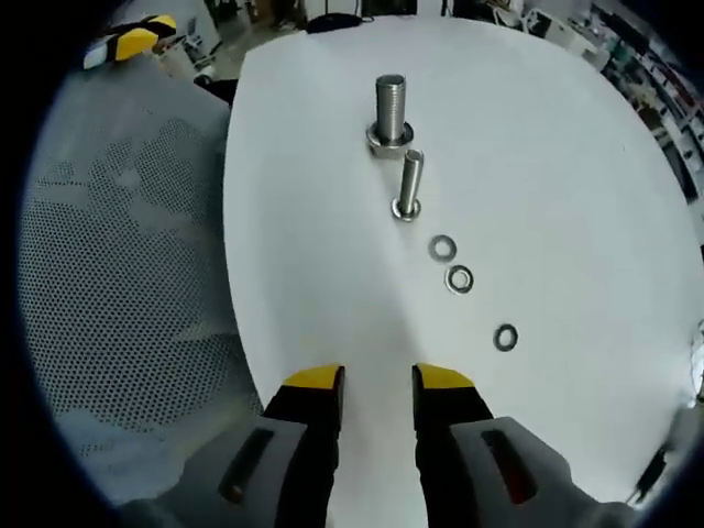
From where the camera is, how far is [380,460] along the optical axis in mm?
116

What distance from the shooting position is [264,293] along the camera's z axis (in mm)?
150

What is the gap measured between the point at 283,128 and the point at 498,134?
0.213m

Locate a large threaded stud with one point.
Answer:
(392, 110)

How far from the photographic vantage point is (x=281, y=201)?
0.167m

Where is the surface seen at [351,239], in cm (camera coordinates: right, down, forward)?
(-1.1, -1.7, 15.6)

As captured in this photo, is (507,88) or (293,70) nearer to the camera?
(507,88)

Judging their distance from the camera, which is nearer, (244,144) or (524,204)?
(524,204)

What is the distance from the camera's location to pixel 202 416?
131 millimetres

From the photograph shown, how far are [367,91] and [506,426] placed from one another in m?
0.281

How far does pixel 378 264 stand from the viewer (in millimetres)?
151

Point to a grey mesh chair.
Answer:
(121, 275)

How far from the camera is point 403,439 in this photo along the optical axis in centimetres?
12.0

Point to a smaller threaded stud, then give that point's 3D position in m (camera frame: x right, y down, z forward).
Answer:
(408,184), at (0.023, -0.044, 0.122)

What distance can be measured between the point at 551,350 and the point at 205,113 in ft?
1.434

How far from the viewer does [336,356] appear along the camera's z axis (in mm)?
137

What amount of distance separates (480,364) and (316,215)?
15.4 centimetres

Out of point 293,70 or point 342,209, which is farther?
point 293,70

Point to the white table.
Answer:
[572,143]

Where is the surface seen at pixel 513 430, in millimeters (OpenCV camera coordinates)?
(45, 51, 47)

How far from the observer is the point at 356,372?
13.4 cm
